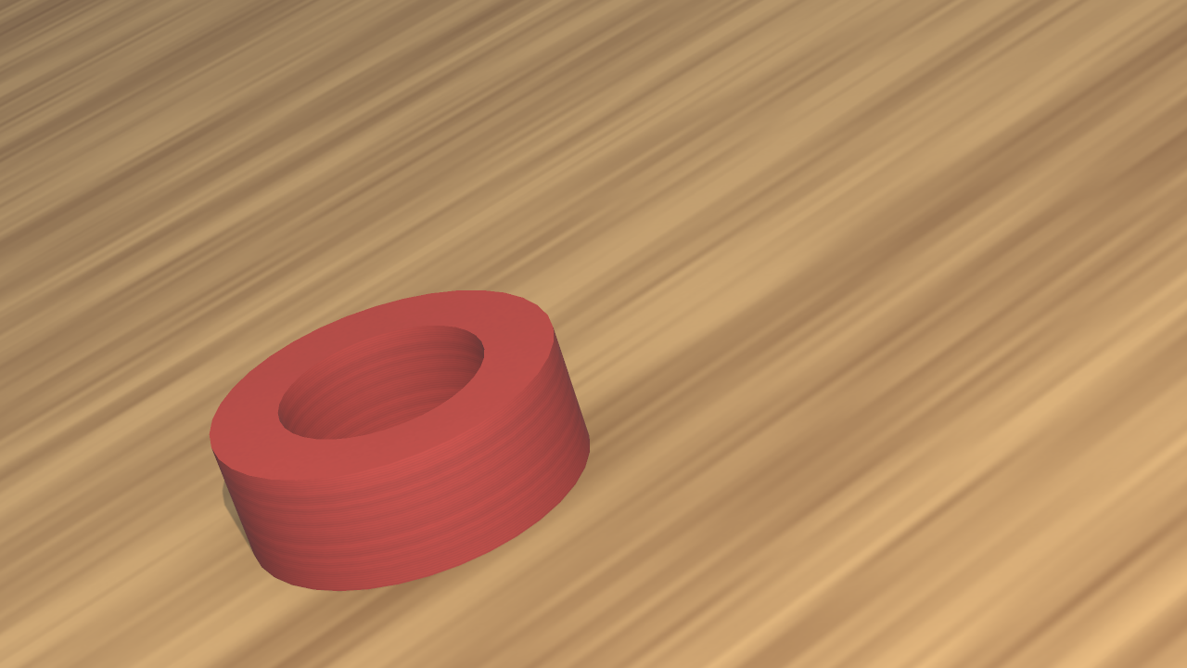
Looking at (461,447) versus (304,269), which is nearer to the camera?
(461,447)

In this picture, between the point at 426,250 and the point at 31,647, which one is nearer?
the point at 31,647

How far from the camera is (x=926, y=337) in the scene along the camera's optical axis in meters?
0.441

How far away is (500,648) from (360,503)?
3.2 cm

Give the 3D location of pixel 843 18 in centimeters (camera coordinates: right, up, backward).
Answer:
(4.8, 6.0, -56.3)

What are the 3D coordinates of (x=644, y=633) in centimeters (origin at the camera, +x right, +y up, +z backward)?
(0.7, -4.0, -39.1)

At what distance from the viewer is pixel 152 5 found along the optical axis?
0.695 meters

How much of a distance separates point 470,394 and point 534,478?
0.015 meters

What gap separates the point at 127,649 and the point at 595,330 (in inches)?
3.73

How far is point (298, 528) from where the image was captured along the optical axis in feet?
1.383

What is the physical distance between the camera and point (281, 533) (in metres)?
0.425

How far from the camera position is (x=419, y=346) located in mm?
452

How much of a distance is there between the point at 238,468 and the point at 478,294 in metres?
0.051

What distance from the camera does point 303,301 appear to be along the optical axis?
1.701 ft

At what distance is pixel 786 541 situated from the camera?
40.2 centimetres

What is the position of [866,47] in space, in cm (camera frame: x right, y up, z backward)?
(5.0, 5.3, -54.7)

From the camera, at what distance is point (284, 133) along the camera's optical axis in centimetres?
59.5

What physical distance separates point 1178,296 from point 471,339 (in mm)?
104

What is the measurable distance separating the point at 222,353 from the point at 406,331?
0.225 feet

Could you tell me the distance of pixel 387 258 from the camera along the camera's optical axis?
0.525 meters

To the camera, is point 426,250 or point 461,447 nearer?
point 461,447
